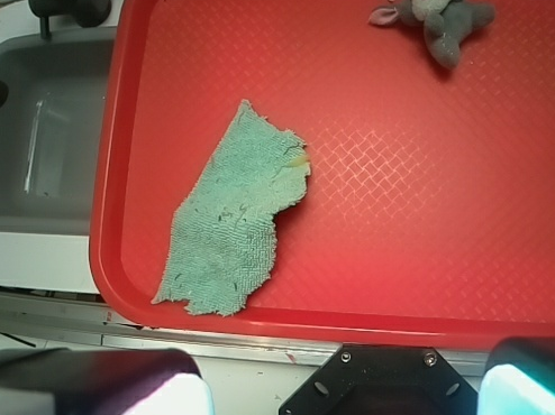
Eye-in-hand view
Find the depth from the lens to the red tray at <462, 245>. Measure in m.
Depth: 0.273 metres.
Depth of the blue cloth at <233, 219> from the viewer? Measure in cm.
Depth: 24.1 centimetres.
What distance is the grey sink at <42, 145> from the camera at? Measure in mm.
That's 296 millimetres.
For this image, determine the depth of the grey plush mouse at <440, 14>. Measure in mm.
I'd estimate 263 millimetres.
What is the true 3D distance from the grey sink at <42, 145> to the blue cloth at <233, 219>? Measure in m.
Around 0.202 metres, point to point.
